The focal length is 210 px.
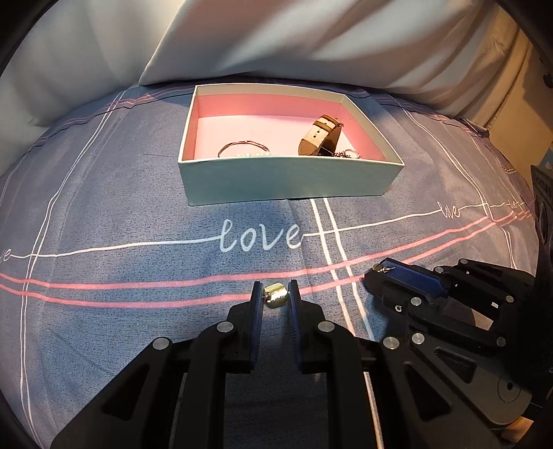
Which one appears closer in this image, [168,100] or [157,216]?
[157,216]

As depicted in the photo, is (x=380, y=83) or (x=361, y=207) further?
(x=380, y=83)

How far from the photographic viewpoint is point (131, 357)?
9.2 centimetres

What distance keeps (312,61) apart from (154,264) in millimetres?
346

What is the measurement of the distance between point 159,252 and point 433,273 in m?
0.196

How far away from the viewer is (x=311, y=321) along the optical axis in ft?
0.278

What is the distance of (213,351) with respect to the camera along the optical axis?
64 mm

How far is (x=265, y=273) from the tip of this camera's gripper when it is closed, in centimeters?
1.6

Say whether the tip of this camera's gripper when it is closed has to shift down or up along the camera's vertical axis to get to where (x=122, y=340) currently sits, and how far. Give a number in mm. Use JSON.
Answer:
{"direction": "down", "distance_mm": 36}

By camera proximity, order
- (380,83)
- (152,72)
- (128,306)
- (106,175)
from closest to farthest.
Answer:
1. (128,306)
2. (106,175)
3. (152,72)
4. (380,83)

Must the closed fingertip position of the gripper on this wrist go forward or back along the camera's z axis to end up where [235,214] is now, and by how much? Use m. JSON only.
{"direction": "forward", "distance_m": 0.033}

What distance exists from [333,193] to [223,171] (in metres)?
0.103

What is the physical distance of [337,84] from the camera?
0.341m

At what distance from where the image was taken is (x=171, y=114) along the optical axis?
23.8 cm

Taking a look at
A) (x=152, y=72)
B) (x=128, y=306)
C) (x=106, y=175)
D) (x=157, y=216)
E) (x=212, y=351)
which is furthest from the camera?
(x=152, y=72)

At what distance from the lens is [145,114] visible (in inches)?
9.56

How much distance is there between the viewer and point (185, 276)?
0.133 m

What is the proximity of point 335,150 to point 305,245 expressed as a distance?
141 millimetres

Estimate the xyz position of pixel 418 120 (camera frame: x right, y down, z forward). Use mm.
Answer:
(317, -249, 345)

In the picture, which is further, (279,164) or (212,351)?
(279,164)

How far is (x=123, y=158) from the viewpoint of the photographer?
188 mm

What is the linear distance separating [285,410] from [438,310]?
105mm

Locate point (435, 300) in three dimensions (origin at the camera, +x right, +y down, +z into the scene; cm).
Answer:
(9.6, 4.1, 9.7)

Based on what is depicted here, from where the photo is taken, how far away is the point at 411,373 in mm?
50

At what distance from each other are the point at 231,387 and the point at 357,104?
439mm

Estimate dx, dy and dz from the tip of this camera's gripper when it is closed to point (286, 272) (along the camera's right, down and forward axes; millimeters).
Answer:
(7, -6, 17)

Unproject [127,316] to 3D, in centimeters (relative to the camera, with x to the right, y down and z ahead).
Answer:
(-9.8, 5.6, 10.7)
